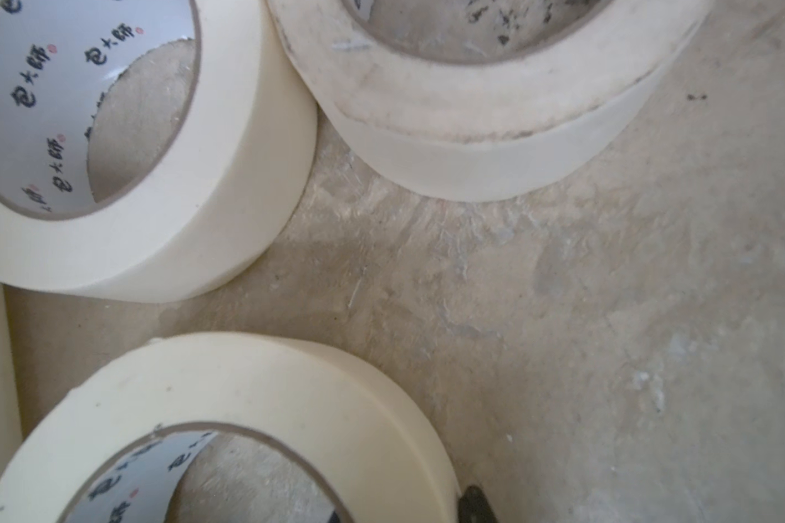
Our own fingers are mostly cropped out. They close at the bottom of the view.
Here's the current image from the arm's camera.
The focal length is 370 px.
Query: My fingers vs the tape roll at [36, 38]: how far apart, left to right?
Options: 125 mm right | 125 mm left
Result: 125 mm left
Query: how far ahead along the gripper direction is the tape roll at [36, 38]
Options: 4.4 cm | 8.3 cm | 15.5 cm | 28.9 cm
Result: 8.3 cm
